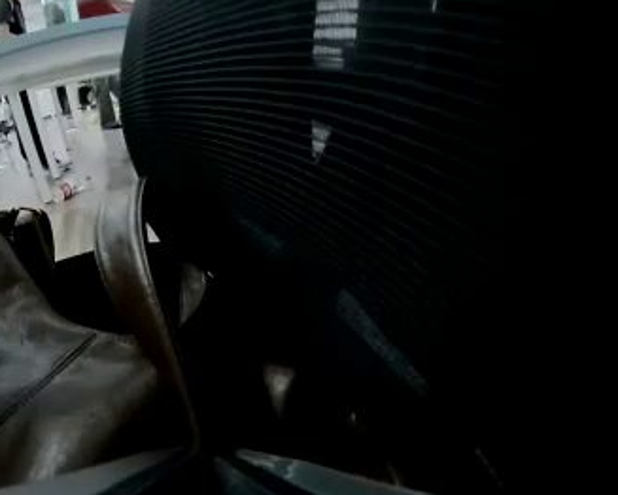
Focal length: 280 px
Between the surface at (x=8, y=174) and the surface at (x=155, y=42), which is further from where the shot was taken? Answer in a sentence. That's the surface at (x=8, y=174).
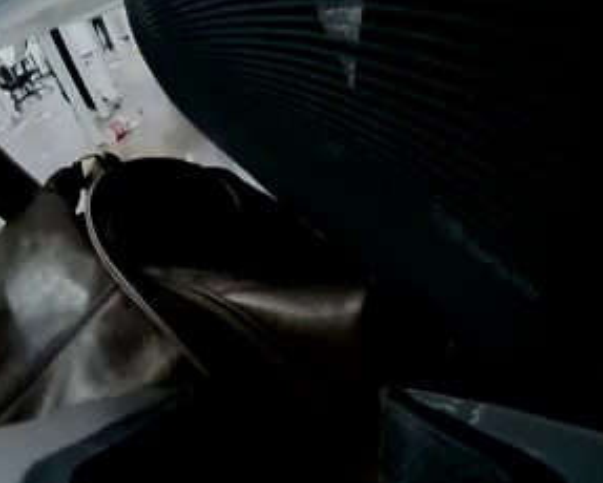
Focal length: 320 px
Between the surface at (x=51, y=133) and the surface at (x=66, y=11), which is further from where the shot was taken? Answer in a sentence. That's the surface at (x=51, y=133).
